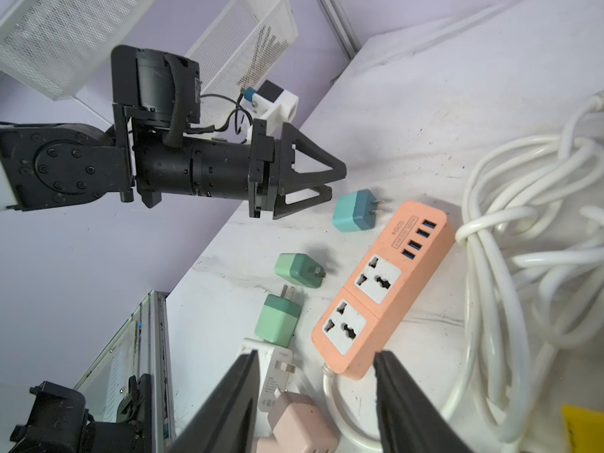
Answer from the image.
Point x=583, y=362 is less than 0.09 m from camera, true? No
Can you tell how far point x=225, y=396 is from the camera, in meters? 0.074 m
